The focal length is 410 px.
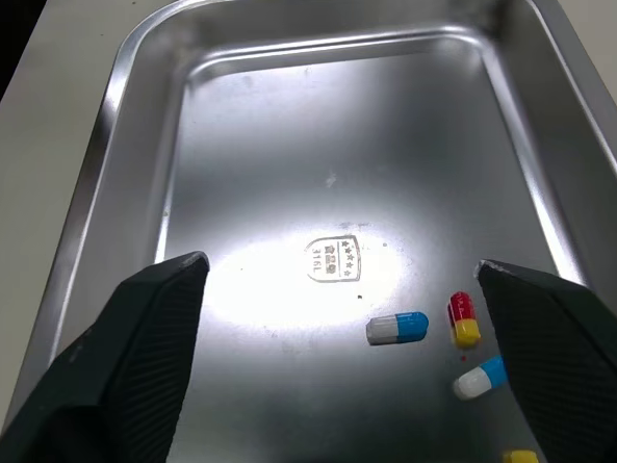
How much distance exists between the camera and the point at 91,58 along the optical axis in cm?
25.1

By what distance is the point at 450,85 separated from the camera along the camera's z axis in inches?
8.11

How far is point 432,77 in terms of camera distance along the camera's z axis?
0.688 feet

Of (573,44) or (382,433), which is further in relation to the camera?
(573,44)

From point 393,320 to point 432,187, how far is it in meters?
0.063

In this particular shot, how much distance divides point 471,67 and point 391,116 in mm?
55

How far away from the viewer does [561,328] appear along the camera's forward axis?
0.068 m

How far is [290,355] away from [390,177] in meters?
0.088

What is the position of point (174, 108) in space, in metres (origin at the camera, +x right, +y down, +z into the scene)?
(-0.070, -0.064, 0.214)

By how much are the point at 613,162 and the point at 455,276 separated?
67mm

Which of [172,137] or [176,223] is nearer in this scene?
[176,223]

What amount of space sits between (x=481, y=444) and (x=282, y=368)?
6.9cm

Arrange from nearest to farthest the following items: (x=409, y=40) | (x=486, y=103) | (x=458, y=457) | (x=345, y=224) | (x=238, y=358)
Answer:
1. (x=458, y=457)
2. (x=238, y=358)
3. (x=345, y=224)
4. (x=486, y=103)
5. (x=409, y=40)

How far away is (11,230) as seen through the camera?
19.0 centimetres

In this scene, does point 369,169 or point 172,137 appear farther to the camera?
point 172,137

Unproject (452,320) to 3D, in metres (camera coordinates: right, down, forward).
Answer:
(0.052, 0.032, 0.144)

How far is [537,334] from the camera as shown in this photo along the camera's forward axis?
0.076m

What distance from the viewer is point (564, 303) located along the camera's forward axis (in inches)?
2.72

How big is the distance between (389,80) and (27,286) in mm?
196

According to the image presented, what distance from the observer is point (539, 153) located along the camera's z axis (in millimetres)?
171

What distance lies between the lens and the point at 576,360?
65 mm

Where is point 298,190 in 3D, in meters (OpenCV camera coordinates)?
(-0.005, -0.018, 0.182)

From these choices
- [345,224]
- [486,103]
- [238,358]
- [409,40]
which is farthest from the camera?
[409,40]
